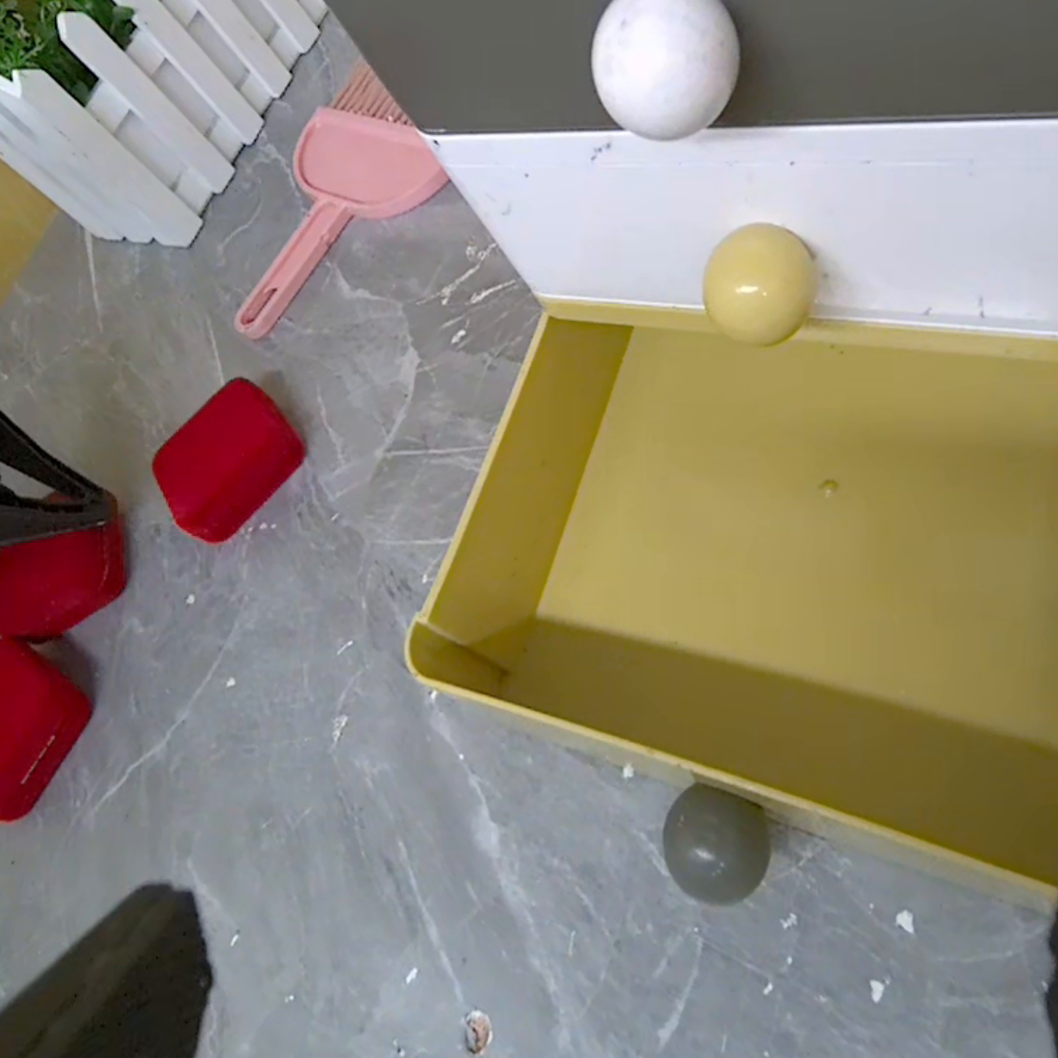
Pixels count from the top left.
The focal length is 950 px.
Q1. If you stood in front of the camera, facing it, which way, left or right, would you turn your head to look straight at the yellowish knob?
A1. left

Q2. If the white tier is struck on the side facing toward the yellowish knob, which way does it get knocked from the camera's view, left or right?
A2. right

